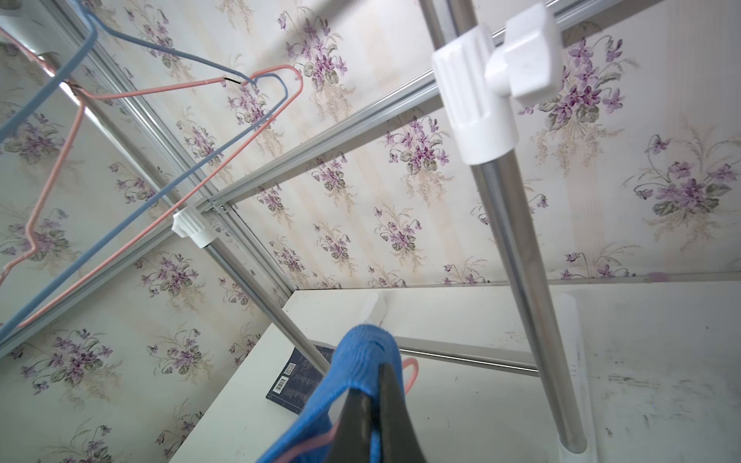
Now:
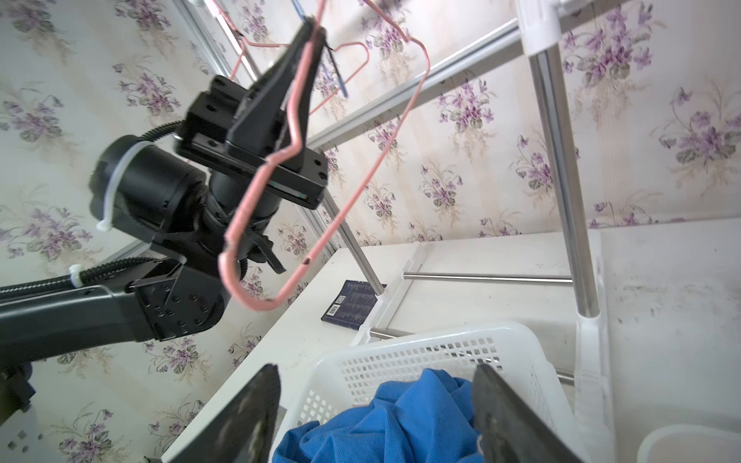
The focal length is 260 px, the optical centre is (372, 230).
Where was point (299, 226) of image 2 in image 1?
[246, 270]
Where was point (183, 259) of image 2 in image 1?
moved
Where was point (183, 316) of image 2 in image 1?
moved
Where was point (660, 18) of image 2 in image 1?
[631, 56]
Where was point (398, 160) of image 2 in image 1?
[348, 201]
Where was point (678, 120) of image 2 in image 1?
[655, 169]
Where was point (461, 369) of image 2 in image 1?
out of view
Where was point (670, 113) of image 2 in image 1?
[645, 162]
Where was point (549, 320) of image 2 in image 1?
[525, 423]
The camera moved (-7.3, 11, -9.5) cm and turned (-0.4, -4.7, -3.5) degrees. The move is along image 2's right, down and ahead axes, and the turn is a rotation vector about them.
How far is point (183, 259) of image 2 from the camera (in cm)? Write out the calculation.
Same point in image 1: it moved, so can't triangulate
Estimated depth ≈ 22.5 cm
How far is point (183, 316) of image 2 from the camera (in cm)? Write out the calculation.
Same point in image 1: it moved, so can't triangulate
Estimated depth ≈ 23.3 cm
